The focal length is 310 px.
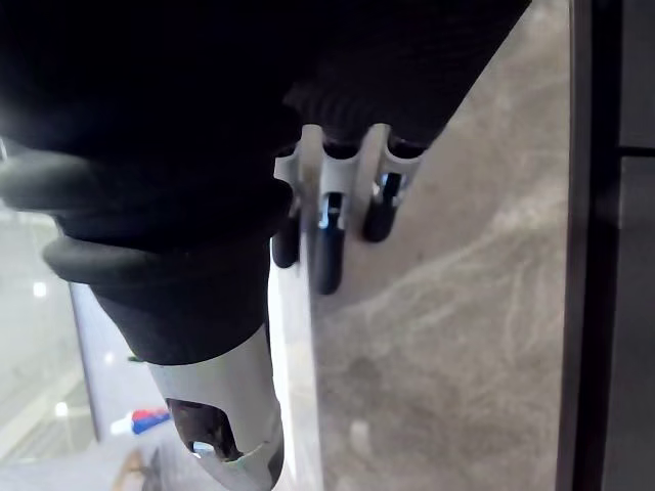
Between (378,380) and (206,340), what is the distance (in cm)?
16.1

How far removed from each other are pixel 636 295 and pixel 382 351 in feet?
0.840

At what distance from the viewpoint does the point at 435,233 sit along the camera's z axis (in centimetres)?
21.0

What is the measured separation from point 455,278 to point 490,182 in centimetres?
7.3

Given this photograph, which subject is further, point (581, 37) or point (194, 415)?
point (581, 37)

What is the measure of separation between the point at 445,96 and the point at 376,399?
183mm

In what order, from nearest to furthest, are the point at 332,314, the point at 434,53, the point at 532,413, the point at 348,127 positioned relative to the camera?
the point at 434,53, the point at 348,127, the point at 332,314, the point at 532,413

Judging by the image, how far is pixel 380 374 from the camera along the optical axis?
203mm

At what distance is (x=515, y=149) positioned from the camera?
226mm

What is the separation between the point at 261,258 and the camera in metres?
0.066

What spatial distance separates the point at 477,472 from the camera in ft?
0.755

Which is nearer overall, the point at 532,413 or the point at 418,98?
the point at 418,98

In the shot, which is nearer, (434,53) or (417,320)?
(434,53)

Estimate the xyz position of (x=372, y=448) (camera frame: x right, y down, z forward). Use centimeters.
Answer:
(3.2, 12.6, 20.3)

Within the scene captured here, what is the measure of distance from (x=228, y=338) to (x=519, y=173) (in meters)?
0.242

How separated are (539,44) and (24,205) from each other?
0.312 metres

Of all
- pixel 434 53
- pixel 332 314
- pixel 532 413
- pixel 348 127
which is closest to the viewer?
pixel 434 53

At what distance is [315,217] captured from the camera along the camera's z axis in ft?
0.591

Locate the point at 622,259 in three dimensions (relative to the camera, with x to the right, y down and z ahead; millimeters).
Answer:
(262, 2, 269)

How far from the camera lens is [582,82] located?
24.5 centimetres

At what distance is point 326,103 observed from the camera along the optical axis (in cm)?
7.1

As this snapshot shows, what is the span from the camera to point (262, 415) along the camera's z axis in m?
0.089

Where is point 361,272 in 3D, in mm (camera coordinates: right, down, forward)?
(25, 10, 196)
